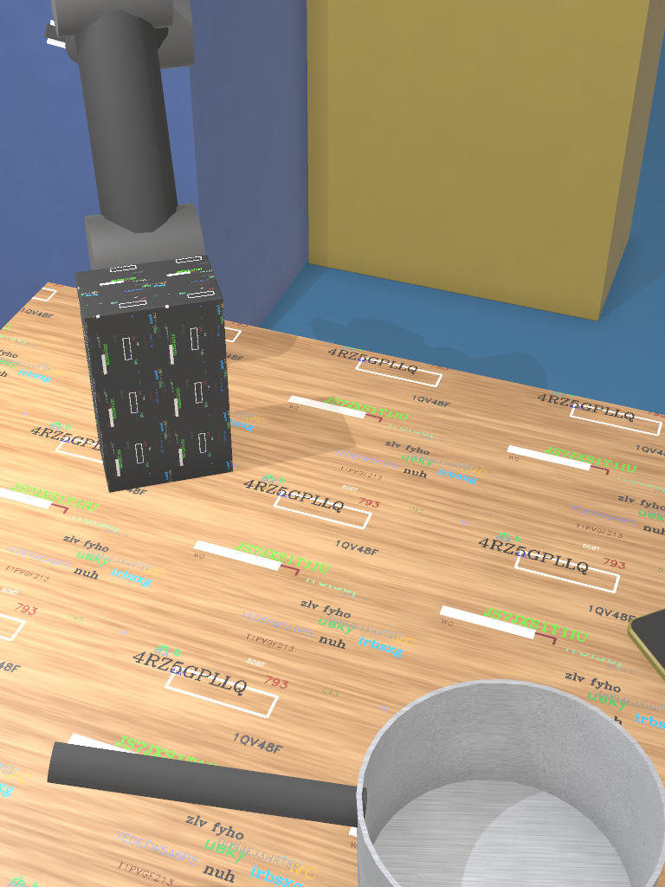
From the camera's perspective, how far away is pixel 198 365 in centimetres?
99.0

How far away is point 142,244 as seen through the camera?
108.2 centimetres

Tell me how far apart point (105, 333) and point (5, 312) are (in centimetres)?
134.3

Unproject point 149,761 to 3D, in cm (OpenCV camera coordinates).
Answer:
(-9.9, 17.2, 70.3)

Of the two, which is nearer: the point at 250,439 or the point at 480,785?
the point at 480,785

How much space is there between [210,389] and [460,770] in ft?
1.167

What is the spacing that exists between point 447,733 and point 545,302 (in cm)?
165.1

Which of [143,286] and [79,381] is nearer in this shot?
[143,286]

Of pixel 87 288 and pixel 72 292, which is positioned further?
pixel 72 292

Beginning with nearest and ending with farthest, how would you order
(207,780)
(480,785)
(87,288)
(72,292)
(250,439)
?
(207,780), (480,785), (87,288), (250,439), (72,292)

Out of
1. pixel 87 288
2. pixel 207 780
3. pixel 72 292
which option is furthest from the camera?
pixel 72 292

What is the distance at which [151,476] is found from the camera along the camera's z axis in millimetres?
1046

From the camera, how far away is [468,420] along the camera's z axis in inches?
44.07

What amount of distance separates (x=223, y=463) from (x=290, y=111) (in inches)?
51.43

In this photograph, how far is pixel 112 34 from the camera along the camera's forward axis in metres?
1.037

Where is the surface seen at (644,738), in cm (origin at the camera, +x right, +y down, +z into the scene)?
(20.6, 19.5, 86.0)

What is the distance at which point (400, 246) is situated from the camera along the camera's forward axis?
7.849ft

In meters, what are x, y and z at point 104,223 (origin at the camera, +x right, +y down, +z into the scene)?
(-0.191, -0.184, 1.089)

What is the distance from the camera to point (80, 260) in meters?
2.096

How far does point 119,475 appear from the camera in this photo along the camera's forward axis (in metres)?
1.036

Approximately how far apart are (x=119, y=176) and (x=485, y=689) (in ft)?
1.774

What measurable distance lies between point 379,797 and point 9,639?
30.6cm

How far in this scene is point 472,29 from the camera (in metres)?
2.096
